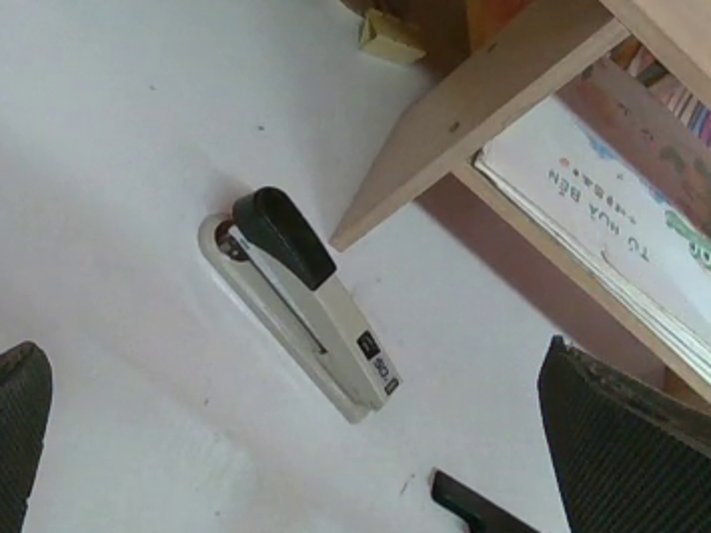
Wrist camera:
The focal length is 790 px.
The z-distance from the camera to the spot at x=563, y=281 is 26 inches.
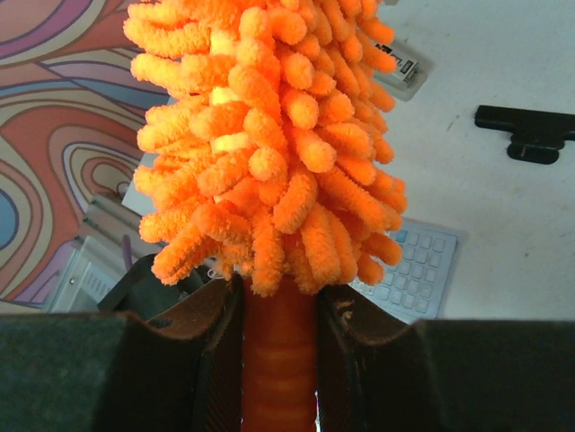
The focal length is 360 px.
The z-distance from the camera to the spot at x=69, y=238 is 21 inches.
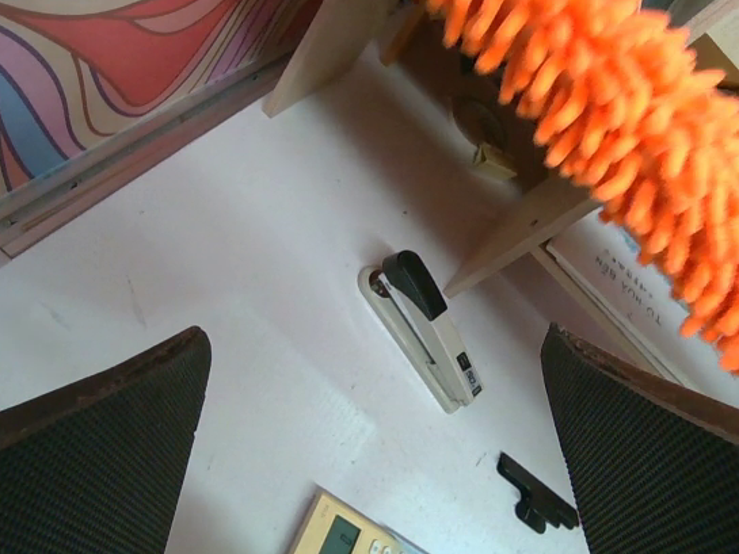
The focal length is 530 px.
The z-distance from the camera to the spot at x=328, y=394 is 17 inches.
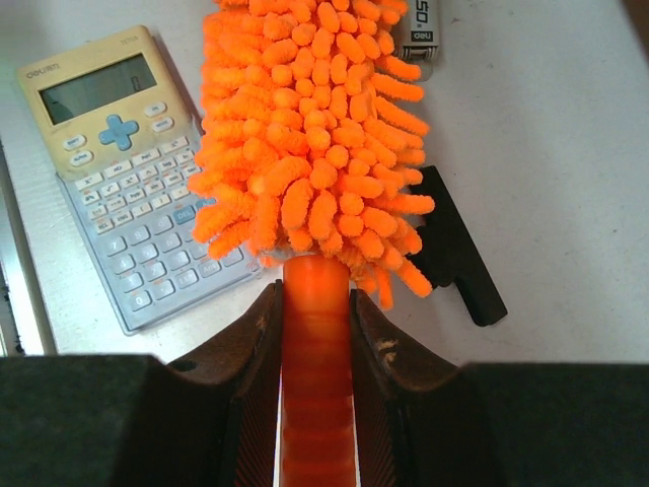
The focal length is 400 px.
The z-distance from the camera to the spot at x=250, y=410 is 3 inches.
